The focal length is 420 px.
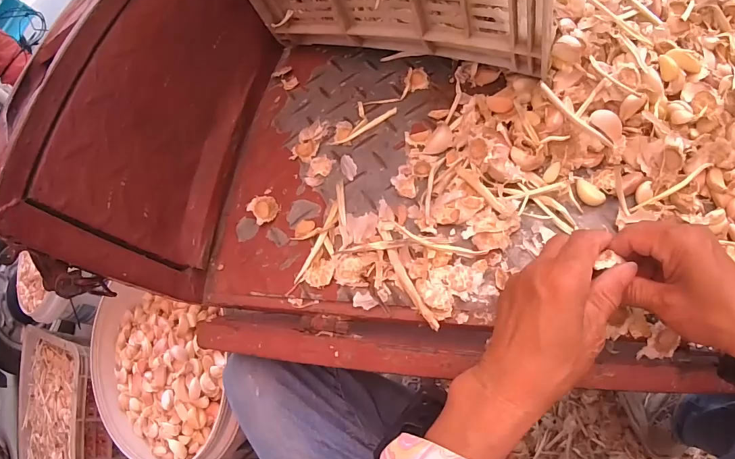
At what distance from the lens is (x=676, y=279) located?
0.630 ft

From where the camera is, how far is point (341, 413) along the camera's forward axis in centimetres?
38.4

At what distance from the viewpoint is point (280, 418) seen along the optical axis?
0.35 metres

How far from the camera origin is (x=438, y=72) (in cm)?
40.3

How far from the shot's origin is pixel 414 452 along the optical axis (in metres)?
0.22

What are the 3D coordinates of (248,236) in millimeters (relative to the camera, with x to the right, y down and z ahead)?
(-115, 3, 390)

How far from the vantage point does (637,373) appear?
264 mm

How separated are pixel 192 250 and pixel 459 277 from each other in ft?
0.79

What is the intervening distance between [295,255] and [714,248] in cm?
32.2

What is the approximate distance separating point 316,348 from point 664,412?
554 millimetres

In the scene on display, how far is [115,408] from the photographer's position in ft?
1.59

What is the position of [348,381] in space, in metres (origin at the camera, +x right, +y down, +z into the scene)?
(-0.025, 0.160, 0.426)

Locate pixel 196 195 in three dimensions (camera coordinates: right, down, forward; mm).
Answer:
(-163, -37, 367)

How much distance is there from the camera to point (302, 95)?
0.44 m

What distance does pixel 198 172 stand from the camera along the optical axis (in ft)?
1.21
